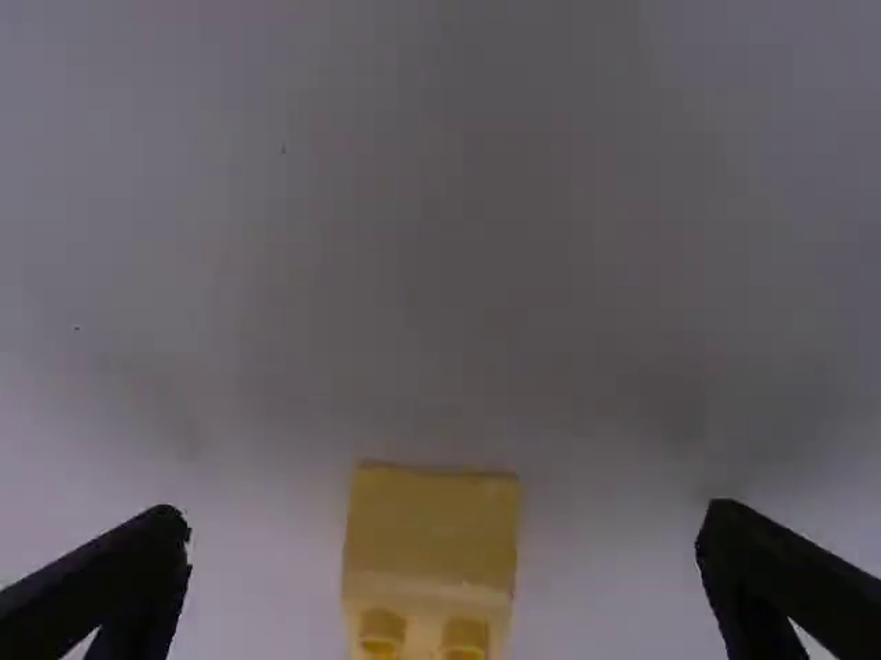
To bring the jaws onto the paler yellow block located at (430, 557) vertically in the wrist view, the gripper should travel 0.8 cm down.
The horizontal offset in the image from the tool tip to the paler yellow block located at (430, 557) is 0.3 cm to the left.
